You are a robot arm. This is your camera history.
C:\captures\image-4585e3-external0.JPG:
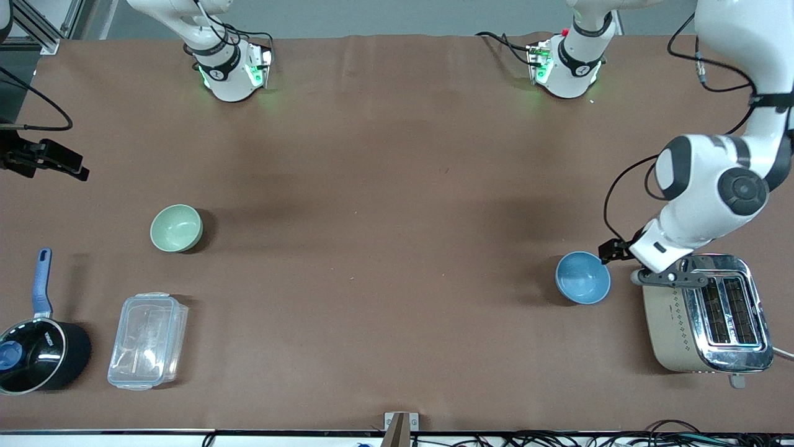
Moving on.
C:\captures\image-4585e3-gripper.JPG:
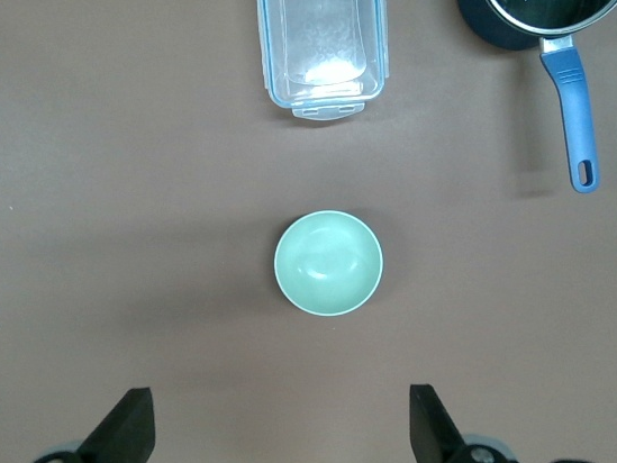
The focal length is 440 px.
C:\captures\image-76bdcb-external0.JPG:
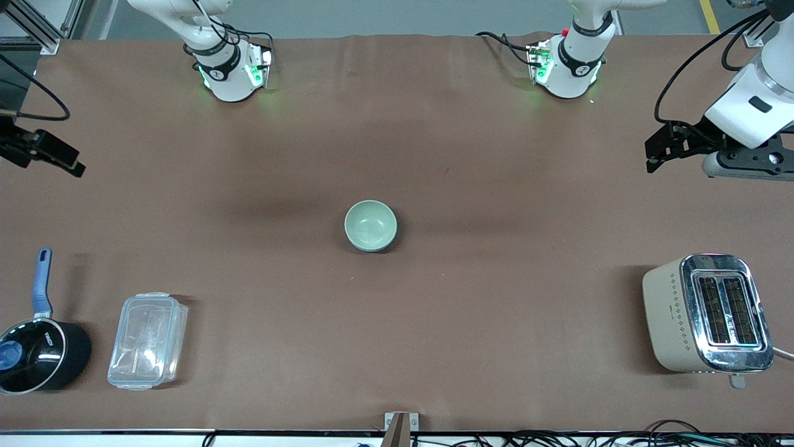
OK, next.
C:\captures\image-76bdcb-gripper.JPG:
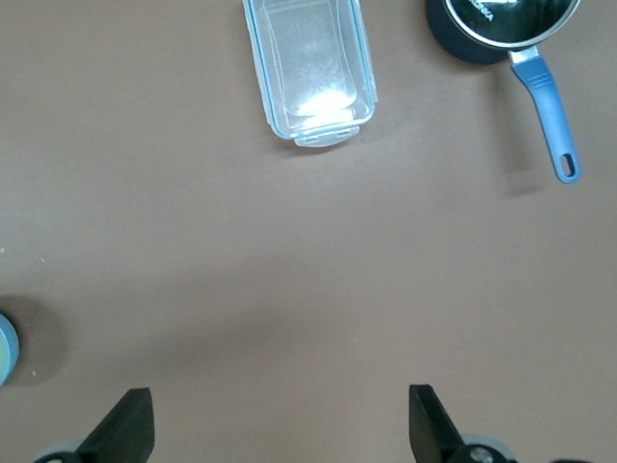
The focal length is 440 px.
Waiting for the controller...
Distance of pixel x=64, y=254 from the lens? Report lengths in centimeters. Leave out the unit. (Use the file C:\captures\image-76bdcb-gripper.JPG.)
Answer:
63.3
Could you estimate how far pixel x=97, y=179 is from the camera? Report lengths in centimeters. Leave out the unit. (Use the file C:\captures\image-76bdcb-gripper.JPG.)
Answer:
62.3
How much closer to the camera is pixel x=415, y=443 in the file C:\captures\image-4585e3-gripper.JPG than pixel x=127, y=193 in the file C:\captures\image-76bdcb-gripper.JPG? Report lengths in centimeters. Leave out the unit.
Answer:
48.3
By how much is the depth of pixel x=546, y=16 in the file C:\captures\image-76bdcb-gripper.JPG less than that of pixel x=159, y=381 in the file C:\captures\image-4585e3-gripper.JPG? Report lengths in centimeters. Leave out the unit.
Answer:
9.1
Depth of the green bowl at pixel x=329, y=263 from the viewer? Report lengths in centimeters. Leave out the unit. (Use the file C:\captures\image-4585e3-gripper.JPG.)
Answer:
59.2
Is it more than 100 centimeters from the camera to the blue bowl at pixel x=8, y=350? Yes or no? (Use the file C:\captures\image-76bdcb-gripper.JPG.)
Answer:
No.
